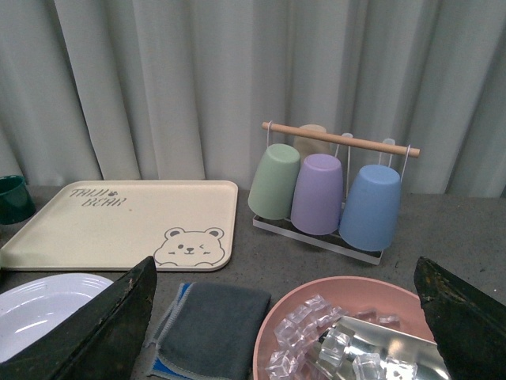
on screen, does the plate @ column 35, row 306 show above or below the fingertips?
below
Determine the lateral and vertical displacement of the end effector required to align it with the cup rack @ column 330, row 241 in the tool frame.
11.9 cm right and 26.0 cm down
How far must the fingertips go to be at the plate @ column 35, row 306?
44.8 cm
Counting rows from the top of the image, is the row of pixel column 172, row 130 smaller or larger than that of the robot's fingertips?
smaller
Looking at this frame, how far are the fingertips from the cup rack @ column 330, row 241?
44.1 cm
